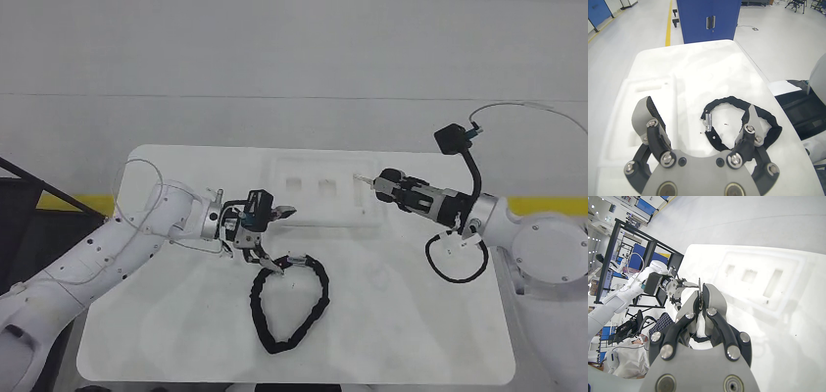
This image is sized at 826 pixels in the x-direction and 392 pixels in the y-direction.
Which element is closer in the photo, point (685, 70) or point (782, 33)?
point (685, 70)

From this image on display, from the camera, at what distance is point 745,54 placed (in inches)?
60.39

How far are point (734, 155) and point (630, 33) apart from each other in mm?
3267

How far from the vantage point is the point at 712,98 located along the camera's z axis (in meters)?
0.331

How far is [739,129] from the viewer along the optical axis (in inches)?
10.49

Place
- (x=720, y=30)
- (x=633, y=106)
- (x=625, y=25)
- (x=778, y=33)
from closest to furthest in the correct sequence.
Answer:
1. (x=633, y=106)
2. (x=720, y=30)
3. (x=778, y=33)
4. (x=625, y=25)

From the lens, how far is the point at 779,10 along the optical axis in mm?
2908

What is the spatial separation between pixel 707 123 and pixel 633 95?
11.20 inches

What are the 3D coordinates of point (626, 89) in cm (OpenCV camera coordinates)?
(-29.4, -4.0, 33.4)

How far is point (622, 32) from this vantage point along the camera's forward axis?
2.185 meters

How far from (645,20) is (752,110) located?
384.4 cm

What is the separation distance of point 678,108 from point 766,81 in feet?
4.473

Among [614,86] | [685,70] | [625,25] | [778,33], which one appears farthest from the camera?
[625,25]

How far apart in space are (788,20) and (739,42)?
2.426 m

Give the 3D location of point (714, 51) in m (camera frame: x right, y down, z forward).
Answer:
(0.073, -0.269, 0.492)

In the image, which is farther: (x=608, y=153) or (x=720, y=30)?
(x=720, y=30)

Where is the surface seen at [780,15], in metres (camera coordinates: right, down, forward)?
(2.657, -2.824, 2.600)

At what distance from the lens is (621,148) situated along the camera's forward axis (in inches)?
8.79

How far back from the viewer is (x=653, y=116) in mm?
88

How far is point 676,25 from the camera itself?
6.873ft

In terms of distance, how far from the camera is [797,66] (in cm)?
134.9

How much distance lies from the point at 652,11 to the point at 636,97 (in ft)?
14.483

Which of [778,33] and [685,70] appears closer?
[685,70]
